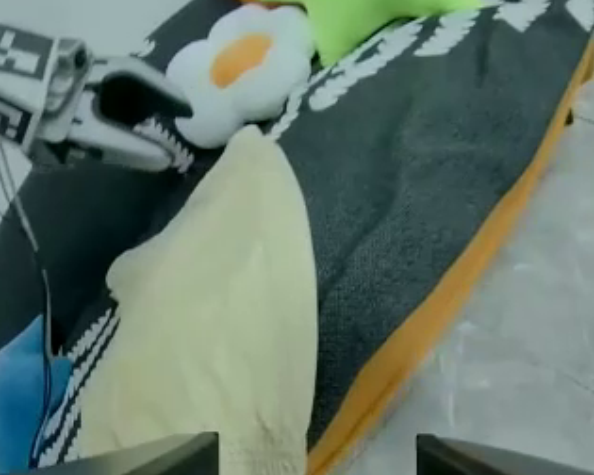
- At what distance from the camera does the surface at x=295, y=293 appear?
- Approximately 187 mm.
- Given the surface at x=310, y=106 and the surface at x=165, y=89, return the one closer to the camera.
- The surface at x=165, y=89.
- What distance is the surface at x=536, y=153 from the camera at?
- Approximately 194 mm.
